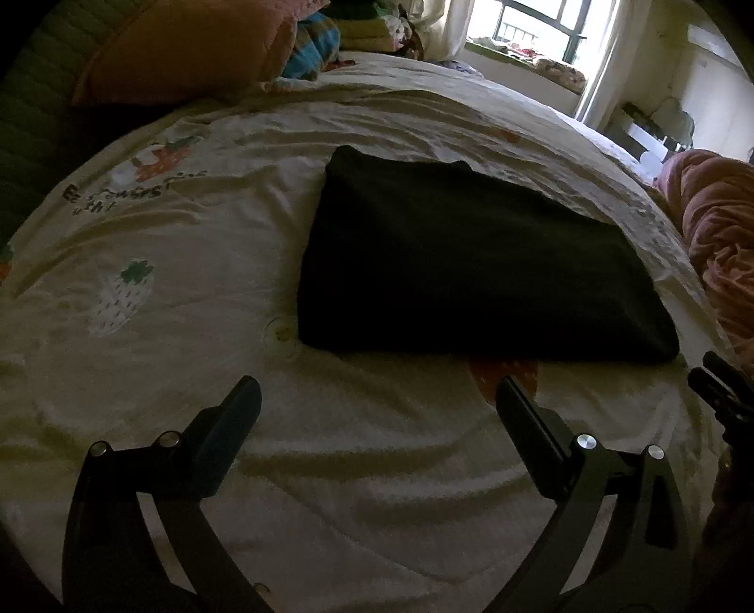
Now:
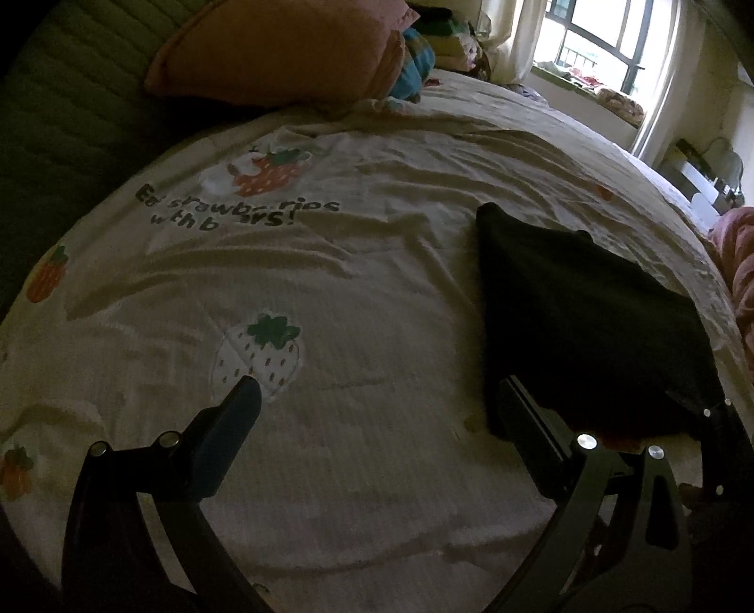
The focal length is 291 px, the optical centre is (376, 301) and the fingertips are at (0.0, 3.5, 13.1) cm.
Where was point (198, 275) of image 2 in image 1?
[94, 243]
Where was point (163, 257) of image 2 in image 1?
[73, 235]
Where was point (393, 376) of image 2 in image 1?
[214, 294]
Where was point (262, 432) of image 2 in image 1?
[114, 347]
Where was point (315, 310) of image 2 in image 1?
[165, 252]
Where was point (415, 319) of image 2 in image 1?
[245, 248]
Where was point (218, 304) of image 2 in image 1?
[104, 261]
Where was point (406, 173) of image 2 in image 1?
[277, 137]
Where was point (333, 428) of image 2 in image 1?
[159, 340]
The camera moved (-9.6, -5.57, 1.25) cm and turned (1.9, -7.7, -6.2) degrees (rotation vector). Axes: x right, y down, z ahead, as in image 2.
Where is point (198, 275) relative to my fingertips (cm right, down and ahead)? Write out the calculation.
In image 1: (94, 243)
Lens distortion: too large to triangulate
Depth by eye ≈ 20.0 cm
Right of the camera ≈ -14.2 cm
Down from the camera ≈ -2.1 cm
From the fingertips = (right, down, depth) - fingertips = (-14.2, -2.1, 20.0) - (0.0, 3.5, 13.1) = (-14.2, -5.6, 6.9) cm
Between the fingers? no
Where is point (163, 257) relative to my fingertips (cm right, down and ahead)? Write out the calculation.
In image 1: (73, 235)
Lens distortion: too large to triangulate
Depth by eye ≈ 20.2 cm
Right of the camera ≈ -18.5 cm
Down from the camera ≈ -3.8 cm
From the fingertips = (right, down, depth) - fingertips = (-18.5, -3.8, 20.2) - (0.0, 3.5, 13.1) = (-18.5, -7.3, 7.1) cm
Between the fingers? no
